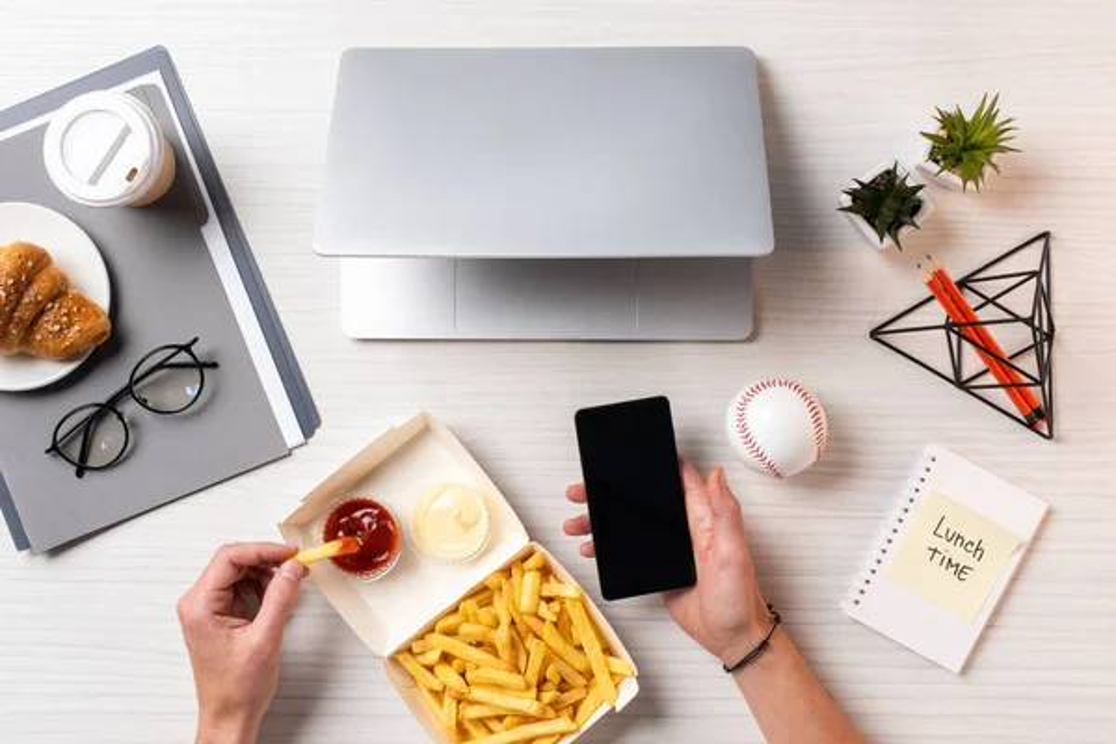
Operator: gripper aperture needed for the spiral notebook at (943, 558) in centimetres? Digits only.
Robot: 10.6
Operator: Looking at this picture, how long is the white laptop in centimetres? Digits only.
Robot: 30.5
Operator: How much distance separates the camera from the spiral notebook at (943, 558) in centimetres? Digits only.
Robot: 83.0
